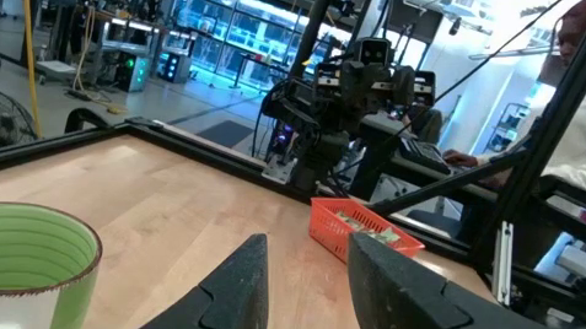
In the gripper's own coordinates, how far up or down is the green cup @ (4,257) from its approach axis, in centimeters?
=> Move 7.3 centimeters down.
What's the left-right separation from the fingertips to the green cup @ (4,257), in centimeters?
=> Just about 17.2 centimeters to the left.
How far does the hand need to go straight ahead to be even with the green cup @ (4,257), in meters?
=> Around 0.112 meters to go.
